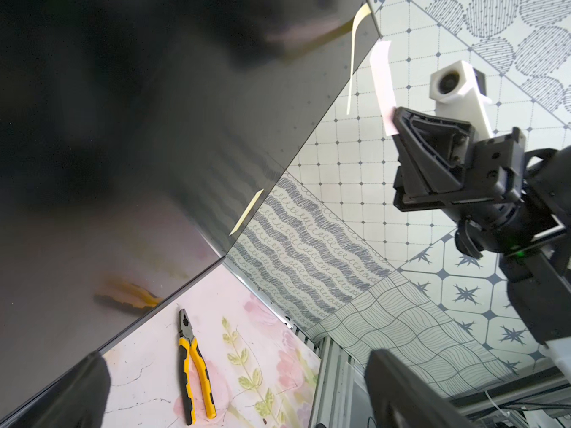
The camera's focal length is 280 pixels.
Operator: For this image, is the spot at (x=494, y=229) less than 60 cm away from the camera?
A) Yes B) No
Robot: A
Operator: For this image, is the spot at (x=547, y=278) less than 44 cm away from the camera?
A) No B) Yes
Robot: B
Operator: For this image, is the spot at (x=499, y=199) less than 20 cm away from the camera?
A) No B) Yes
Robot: A
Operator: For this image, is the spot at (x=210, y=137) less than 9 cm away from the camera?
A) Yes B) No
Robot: B
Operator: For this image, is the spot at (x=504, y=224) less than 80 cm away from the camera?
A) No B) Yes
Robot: B
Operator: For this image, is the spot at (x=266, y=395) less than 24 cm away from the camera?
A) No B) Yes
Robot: A
